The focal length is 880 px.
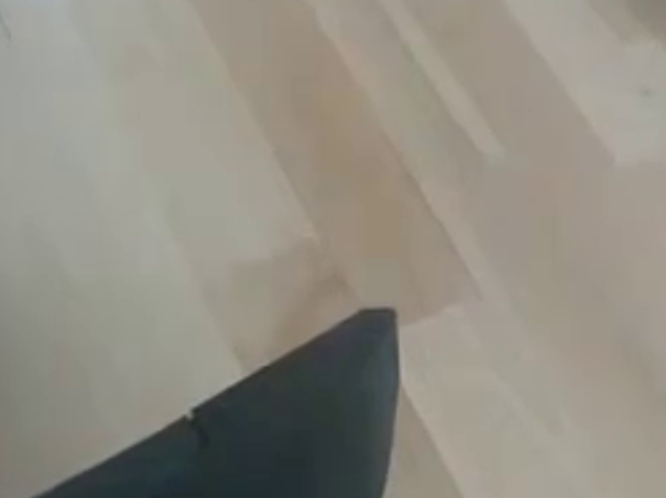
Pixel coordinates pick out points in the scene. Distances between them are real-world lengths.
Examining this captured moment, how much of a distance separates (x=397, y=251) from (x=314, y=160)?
0.053 metres

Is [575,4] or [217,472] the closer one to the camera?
[217,472]

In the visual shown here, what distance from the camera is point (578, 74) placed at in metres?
0.408

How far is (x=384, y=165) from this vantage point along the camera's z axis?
36.9cm

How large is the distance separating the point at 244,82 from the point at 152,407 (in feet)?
0.477

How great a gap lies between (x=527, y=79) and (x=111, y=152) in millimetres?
180

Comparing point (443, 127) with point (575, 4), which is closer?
point (443, 127)

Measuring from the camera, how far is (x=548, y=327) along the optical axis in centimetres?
33.4

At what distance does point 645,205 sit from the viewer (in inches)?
14.53

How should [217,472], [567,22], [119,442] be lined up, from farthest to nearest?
[567,22]
[119,442]
[217,472]

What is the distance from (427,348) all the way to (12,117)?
18.0 centimetres

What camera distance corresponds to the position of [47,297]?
32.7cm

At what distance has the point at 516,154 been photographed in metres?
0.378

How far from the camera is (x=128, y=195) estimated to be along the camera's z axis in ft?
1.154

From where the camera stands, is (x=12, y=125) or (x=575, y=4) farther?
(x=575, y=4)

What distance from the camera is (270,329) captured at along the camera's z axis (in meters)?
0.326

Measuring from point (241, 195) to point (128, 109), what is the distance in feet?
0.194

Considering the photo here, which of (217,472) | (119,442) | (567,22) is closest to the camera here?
(217,472)

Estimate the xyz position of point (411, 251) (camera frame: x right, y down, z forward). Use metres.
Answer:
(0.031, 0.001, 0.348)

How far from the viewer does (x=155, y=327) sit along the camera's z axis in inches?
12.76

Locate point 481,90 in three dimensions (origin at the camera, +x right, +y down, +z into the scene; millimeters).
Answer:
(67, -72, 396)

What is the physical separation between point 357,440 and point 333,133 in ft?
0.941

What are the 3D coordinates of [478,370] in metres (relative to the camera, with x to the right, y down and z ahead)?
(0.053, 0.044, 0.323)
